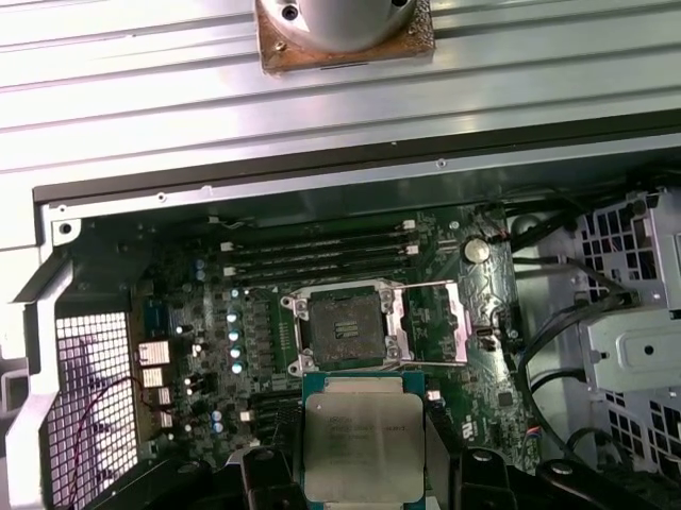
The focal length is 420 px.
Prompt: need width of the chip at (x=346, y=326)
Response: That'd be about 5.9 centimeters.

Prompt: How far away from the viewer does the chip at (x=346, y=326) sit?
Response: Roughly 34.4 centimeters.

